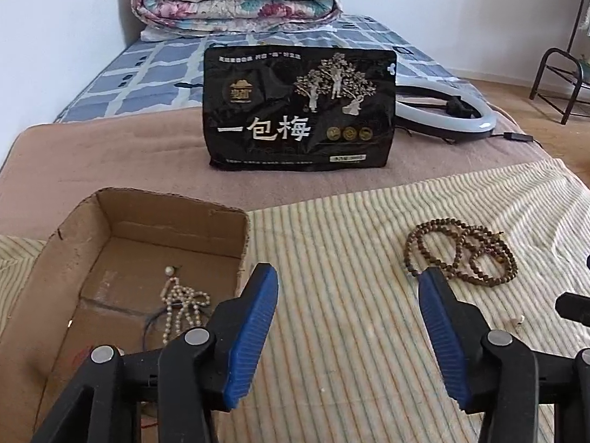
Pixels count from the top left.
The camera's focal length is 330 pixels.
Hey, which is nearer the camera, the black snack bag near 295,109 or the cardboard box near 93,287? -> the cardboard box
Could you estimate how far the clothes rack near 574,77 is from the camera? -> 159.2 cm
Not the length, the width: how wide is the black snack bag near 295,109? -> 15.1 cm
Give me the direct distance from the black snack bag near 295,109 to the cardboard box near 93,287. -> 29.7 cm
